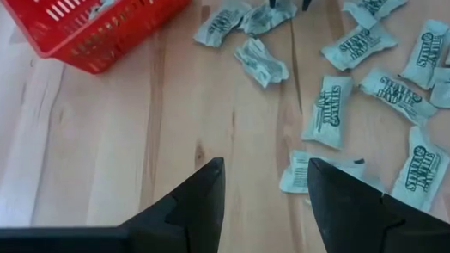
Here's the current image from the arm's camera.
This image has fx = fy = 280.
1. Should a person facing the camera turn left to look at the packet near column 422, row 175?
Yes.
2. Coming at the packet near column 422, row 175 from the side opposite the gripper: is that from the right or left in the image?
Right.
